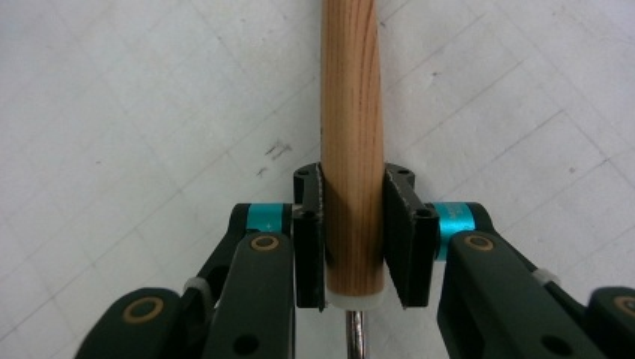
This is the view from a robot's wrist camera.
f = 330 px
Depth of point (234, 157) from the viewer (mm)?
about 119 millimetres
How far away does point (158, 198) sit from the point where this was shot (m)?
about 0.124 metres
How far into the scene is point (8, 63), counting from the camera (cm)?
about 14.0 centimetres
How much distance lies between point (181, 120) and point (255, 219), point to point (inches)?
about 2.6 inches
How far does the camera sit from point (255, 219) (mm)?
about 80 millimetres
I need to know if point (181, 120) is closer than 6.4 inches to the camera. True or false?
true
